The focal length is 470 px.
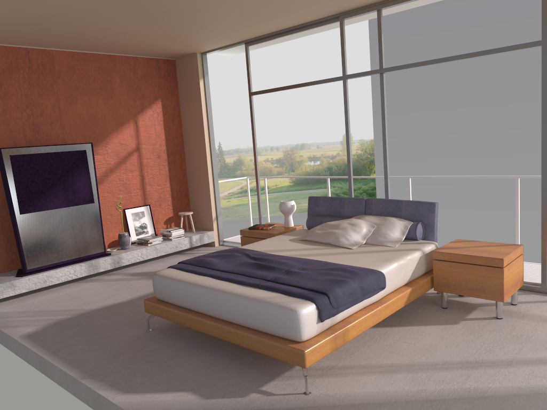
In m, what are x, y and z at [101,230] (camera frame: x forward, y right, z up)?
(6.58, -2.38, -0.36)

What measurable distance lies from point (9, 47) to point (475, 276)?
6.10 m

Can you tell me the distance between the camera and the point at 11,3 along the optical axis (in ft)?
14.6

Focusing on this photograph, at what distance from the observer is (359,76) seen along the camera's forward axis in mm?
5702

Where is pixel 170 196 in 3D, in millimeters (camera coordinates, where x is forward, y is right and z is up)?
(7939, -1723, 148)

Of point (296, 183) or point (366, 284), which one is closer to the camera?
point (366, 284)

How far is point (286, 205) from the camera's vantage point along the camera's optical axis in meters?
6.04

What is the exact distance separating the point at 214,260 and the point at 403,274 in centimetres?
174

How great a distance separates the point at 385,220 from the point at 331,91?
68.5ft

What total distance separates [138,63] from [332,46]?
18.9 meters

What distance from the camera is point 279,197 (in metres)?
25.2

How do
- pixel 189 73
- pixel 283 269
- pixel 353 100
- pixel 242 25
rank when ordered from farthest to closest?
pixel 353 100, pixel 189 73, pixel 242 25, pixel 283 269

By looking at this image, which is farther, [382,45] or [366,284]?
[382,45]

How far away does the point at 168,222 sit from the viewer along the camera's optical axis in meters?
7.93

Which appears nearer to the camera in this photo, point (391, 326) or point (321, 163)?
point (391, 326)

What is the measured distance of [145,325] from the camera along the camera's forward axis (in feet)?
15.2

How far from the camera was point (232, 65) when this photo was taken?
24015 mm

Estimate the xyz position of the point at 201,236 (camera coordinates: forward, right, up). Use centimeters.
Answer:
(771, -118, -51)

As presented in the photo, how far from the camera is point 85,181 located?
6.42 metres

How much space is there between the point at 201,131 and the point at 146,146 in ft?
2.97

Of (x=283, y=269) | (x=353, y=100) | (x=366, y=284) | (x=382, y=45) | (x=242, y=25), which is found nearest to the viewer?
(x=366, y=284)

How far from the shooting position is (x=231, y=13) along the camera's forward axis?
5.39 m

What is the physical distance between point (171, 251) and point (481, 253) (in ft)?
15.1
